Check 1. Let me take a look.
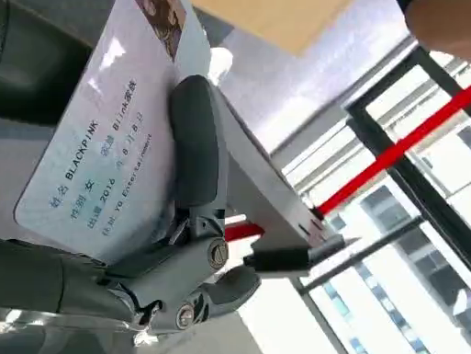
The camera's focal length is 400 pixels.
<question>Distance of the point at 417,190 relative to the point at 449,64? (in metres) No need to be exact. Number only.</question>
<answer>1.0</answer>
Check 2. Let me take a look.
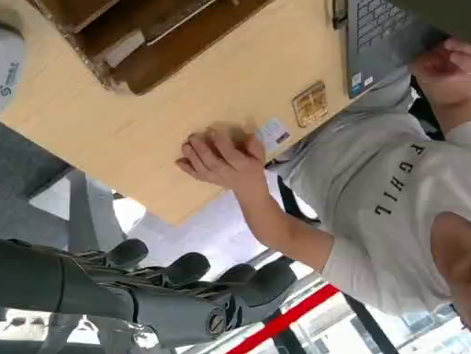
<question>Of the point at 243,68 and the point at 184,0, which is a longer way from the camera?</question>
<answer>point at 243,68</answer>
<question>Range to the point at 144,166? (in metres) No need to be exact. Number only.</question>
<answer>0.6</answer>
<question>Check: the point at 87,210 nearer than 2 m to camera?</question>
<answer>Yes</answer>
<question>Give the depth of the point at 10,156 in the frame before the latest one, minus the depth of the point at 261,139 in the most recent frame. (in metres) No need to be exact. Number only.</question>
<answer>0.9</answer>
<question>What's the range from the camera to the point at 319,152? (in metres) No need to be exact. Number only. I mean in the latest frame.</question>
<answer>1.1</answer>
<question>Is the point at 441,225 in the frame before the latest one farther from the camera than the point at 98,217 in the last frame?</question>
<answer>Yes</answer>
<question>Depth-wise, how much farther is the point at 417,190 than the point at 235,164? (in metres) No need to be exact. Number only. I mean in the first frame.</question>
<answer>2.0</answer>
